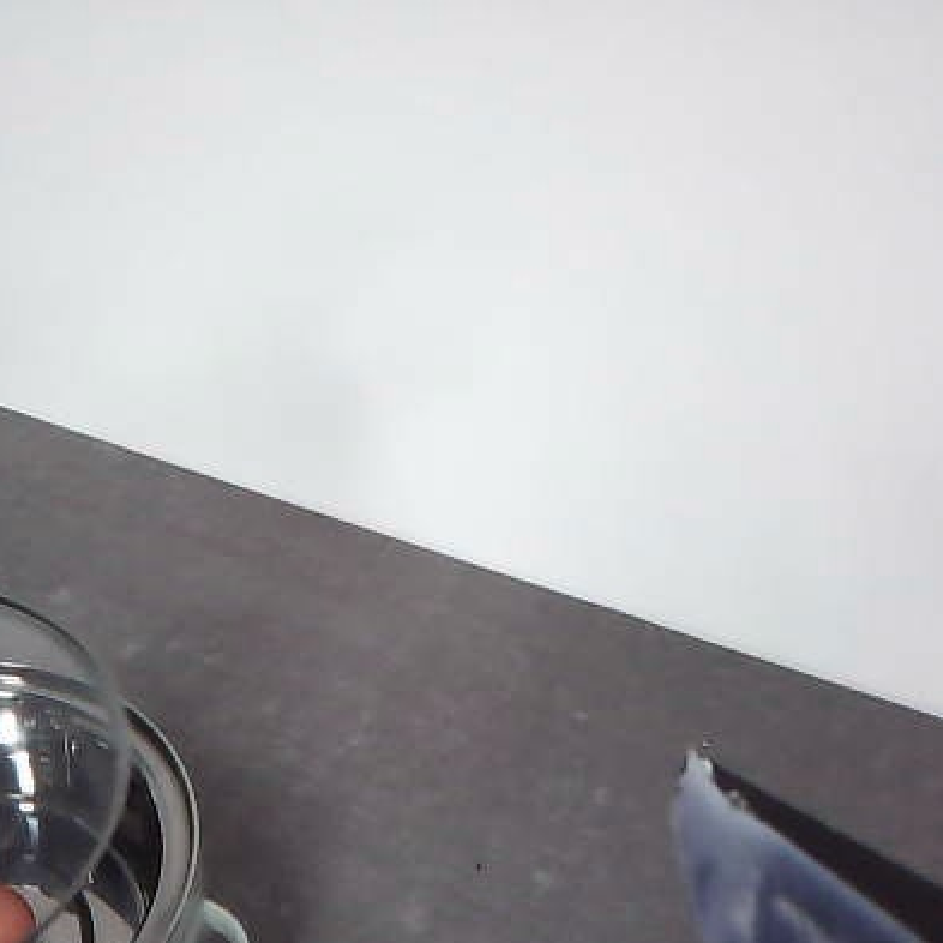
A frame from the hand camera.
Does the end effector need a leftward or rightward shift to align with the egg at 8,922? left
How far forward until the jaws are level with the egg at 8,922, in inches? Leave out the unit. 11
